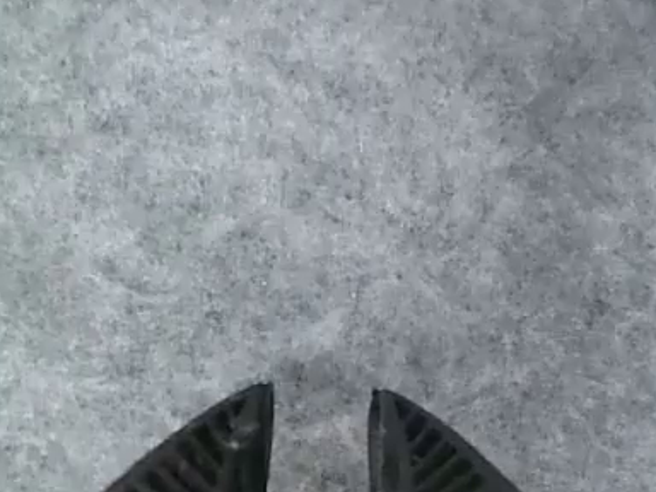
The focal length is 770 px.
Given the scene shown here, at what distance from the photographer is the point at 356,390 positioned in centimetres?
14.0

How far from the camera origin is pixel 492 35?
15.8 centimetres

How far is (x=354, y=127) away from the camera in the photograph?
0.151 metres

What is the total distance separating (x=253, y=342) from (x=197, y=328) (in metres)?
0.010

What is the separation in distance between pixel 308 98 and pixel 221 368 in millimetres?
54

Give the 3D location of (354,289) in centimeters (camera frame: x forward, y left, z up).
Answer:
(14.4, -0.5, -0.8)

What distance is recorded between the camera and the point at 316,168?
0.148m

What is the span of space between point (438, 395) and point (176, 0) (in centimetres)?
9.0

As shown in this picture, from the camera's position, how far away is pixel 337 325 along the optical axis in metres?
0.142

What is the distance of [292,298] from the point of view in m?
0.142

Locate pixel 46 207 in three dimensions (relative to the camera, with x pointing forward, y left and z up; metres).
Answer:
(0.141, 0.050, 0.007)

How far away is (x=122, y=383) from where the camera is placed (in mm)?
136

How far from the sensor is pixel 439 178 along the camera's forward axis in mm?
150

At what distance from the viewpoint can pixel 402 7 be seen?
15.7 cm

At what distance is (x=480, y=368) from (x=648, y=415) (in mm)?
35

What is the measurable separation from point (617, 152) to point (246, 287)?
8.0cm

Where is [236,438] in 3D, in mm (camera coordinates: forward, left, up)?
(110, 13, -28)

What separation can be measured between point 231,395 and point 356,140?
55mm
